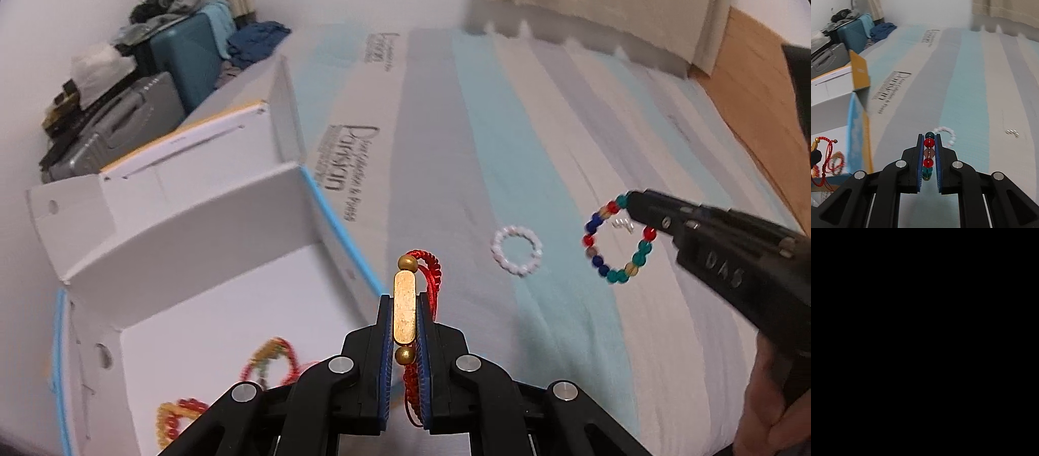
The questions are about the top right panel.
The camera is separated from the striped bed at (991, 116) by 38 cm.
The estimated depth of the point at (996, 19) from the camera is 77 cm.
The segment joining the striped bed at (991, 116) and the point at (1028, 163) has a length of 19 cm.
The point at (977, 145) is more remote from the camera than the point at (854, 170) by 12 cm.
From the lens, the point at (996, 187) is about 5 cm away.
Measured from the camera, the closer of the point at (909, 146) and the point at (988, 11) is the point at (909, 146).
